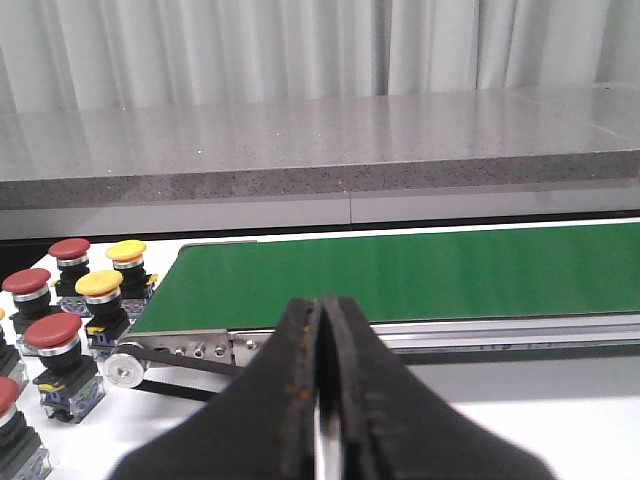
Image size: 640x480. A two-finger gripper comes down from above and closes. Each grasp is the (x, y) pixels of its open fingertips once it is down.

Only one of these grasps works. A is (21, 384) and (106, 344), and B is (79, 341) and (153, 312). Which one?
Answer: A

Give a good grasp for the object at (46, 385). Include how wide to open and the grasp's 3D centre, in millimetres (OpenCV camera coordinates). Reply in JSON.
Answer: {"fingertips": [[18, 377], [106, 344]], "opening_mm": 60, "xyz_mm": [-192, 107, 370]}

